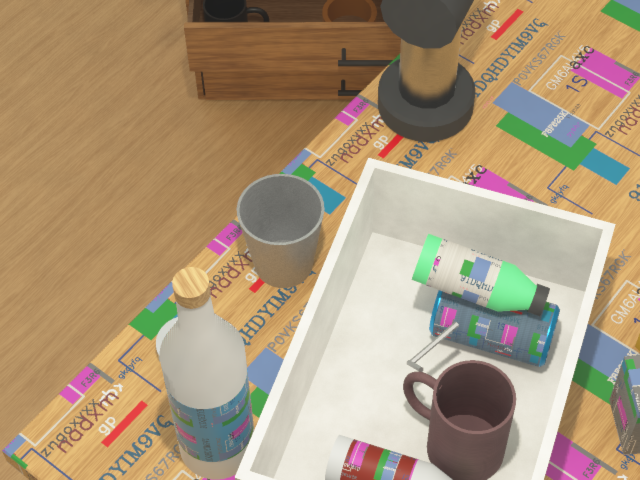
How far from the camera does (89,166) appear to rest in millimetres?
2542

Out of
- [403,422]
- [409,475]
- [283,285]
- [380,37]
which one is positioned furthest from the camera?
[380,37]

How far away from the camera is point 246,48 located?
2.278 metres

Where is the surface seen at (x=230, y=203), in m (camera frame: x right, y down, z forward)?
(-0.163, -0.066, 2.491)

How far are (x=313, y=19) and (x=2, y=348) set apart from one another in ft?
2.555

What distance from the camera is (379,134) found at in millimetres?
1591

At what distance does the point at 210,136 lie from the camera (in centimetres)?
257.9

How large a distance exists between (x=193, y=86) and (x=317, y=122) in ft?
0.843

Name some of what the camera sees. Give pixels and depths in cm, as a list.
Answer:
- cup (280,221): 148.1 cm
- hex key (431,345): 133.3 cm

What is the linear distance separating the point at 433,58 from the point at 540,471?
1.627 ft

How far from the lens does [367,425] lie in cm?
137.6

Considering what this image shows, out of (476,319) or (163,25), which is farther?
(163,25)

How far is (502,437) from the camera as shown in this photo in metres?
1.278

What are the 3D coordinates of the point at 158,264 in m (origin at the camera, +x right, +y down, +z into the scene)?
(-0.285, 0.043, 2.417)

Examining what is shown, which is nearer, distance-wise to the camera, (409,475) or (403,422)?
(409,475)

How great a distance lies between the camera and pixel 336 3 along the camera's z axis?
7.745 ft

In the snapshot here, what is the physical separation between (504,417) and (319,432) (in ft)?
0.612

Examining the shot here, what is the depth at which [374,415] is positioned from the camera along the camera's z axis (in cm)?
138.3
